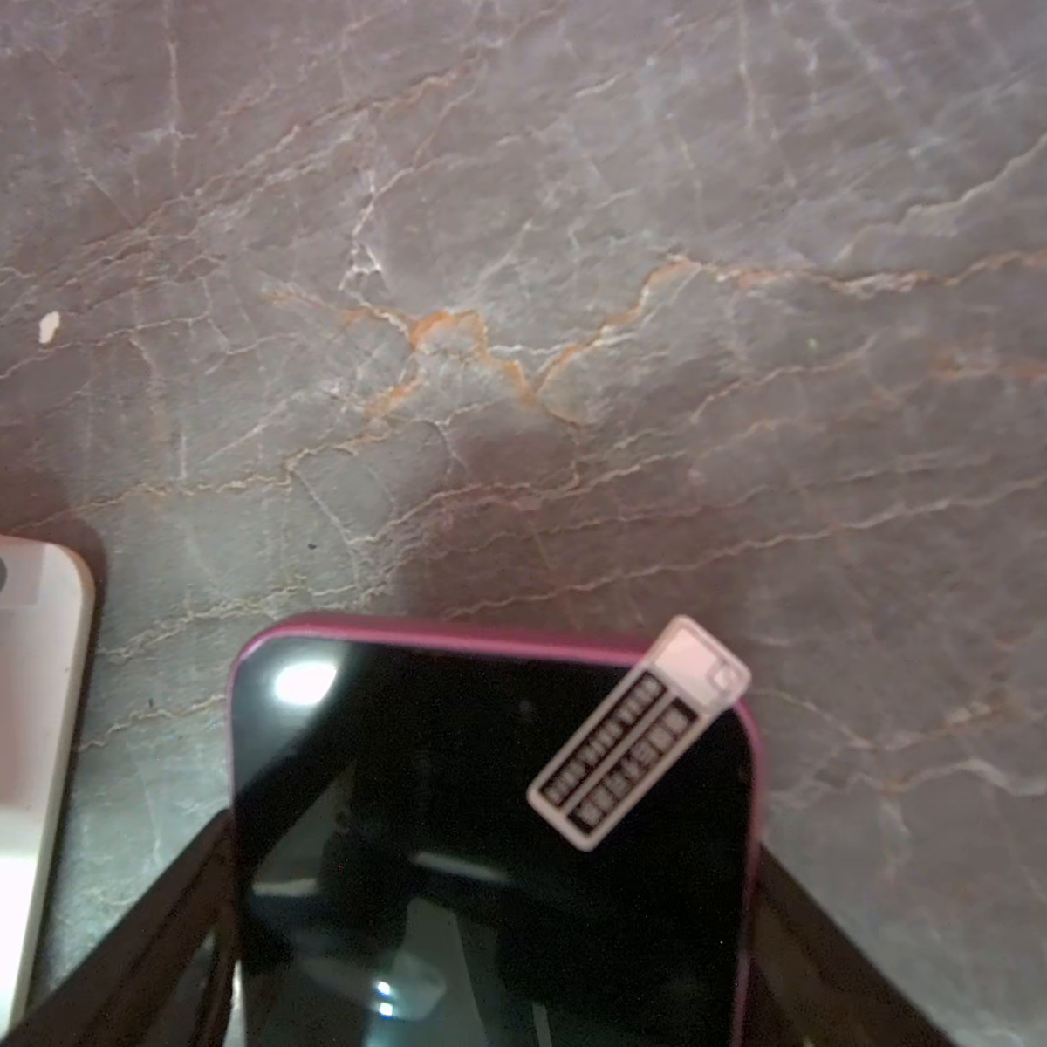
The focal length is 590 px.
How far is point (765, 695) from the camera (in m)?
0.106
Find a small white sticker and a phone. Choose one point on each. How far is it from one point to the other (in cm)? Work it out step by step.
Small white sticker: pixel (636, 734), depth: about 7.1 cm
Phone: pixel (496, 843), depth: about 7.5 cm
Difference in the image plane: about 2.2 cm
Depth difference = 7.5 - 7.1 = 0.4 cm
Distance = sqrt(difference in the image plane^2 + depth difference^2) = sqrt(2.2^2 + 0.4^2) = 2.2 cm
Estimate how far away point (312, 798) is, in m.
0.079
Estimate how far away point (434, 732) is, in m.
0.076
